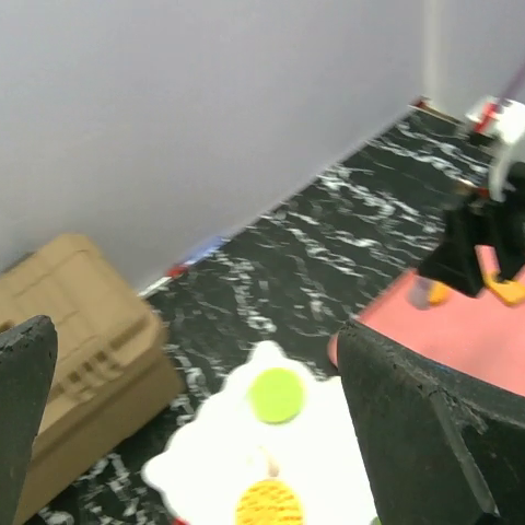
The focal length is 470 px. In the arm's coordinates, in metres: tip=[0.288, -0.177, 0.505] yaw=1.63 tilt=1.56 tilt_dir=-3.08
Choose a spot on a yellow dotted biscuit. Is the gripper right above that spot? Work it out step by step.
Yellow dotted biscuit: at (270, 503)
Spot straight below the gripper: (280, 500)
Error right in the picture ≈ -0.006 m
Error up in the picture ≈ -0.002 m
Picture right, in the arm's axes = (cos(yaw), sin(yaw)) = (cos(1.63), sin(1.63)) = (-0.059, 0.998)
Picture up, in the arm's axes = (-sin(yaw), cos(yaw)) = (-0.998, -0.059)
Move = error right × picture right + error up × picture up = -0.006 × (-0.059, 0.998) + (-0.002) × (-0.998, -0.059) = (0.002, -0.006) m
New position = tip + move = (0.288, -0.177) + (0.002, -0.006) = (0.290, -0.183) m
Length of the move = √(0.002² + (-0.006)²) = 0.006 m
Lined up (within 0.02 m)? 0.006 < 0.02, so yes
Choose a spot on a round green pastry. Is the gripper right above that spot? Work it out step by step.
Round green pastry: at (277, 388)
Spot straight below the gripper: (280, 500)
Error right in the picture ≈ 0.006 m
Error up in the picture ≈ 0.082 m
Picture right, in the arm's axes = (cos(yaw), sin(yaw)) = (cos(1.63), sin(1.63)) = (-0.059, 0.998)
Picture up, in the arm's axes = (-sin(yaw), cos(yaw)) = (-0.998, -0.059)
Move = error right × picture right + error up × picture up = 0.006 × (-0.059, 0.998) + 0.082 × (-0.998, -0.059) = (-0.082, 0.001) m
New position = tip + move = (0.288, -0.177) + (-0.082, 0.001) = (0.206, -0.176) m
Length of the move = √((-0.082)² + 0.001²) = 0.082 m
Lined up (within 0.02 m)? 0.082 ≥ 0.02, so no
